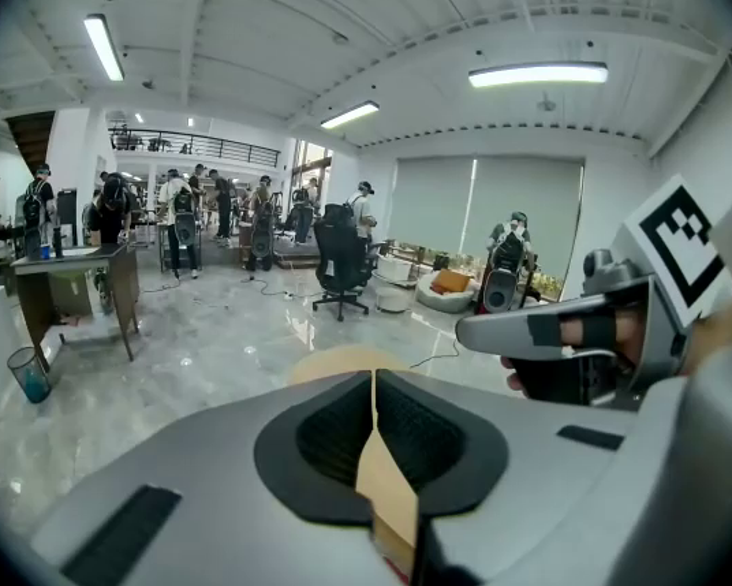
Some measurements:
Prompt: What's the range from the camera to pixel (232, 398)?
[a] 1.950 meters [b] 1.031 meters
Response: [b] 1.031 meters

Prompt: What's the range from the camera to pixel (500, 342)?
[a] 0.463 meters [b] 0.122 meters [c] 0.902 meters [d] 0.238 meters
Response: [b] 0.122 meters

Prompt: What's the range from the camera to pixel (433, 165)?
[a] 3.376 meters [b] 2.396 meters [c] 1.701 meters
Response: [a] 3.376 meters

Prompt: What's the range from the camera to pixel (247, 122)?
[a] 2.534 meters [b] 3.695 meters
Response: [a] 2.534 meters

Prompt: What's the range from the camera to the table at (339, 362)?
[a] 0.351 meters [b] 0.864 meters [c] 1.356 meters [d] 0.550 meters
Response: [b] 0.864 meters

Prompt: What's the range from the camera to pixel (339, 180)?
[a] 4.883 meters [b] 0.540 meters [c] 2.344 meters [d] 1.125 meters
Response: [a] 4.883 meters

